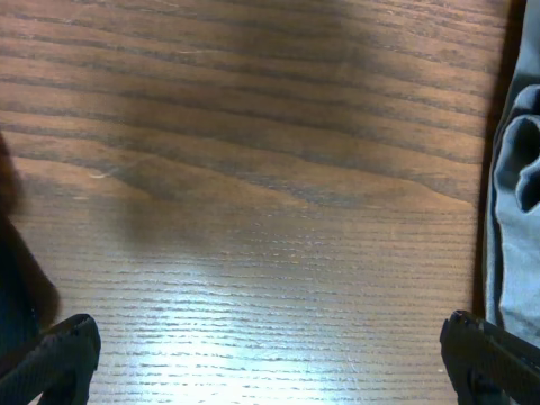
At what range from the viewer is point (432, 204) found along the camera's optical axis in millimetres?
184

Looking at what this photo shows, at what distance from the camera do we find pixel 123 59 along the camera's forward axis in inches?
6.56

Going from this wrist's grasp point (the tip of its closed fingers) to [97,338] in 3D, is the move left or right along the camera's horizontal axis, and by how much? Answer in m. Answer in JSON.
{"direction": "left", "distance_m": 0.046}

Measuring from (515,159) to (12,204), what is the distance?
245mm

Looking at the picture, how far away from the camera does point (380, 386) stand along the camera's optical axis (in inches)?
7.23

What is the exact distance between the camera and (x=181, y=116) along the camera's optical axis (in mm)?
170

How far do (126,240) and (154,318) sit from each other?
0.039m

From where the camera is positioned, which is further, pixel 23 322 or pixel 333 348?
pixel 333 348

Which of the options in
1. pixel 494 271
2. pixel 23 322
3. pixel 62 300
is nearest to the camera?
pixel 23 322

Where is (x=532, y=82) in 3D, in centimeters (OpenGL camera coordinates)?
(13.6, 6.2, -18.7)

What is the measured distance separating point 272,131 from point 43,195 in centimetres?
10.9

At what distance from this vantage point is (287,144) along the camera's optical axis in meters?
0.175

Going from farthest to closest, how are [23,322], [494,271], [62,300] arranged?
[494,271], [62,300], [23,322]

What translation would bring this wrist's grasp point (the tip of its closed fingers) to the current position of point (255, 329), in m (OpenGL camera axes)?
(-0.006, -0.027, -0.081)

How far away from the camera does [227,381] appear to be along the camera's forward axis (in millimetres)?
176

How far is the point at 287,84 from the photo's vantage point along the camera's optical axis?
0.175 meters

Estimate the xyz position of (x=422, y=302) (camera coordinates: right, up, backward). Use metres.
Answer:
(0.078, -0.051, -0.185)

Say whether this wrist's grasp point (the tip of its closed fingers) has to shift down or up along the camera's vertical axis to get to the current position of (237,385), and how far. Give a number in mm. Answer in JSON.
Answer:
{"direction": "down", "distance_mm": 55}

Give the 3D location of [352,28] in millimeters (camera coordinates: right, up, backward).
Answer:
(40, 85, -177)

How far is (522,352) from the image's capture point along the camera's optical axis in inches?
2.71

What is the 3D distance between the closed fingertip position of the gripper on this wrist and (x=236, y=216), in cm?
8.5

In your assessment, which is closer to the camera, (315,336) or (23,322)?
(23,322)

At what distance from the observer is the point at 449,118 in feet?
0.601

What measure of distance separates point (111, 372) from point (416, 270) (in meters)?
0.156

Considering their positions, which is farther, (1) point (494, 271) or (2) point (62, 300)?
(1) point (494, 271)

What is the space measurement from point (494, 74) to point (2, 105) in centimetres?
23.6

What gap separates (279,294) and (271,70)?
0.352ft
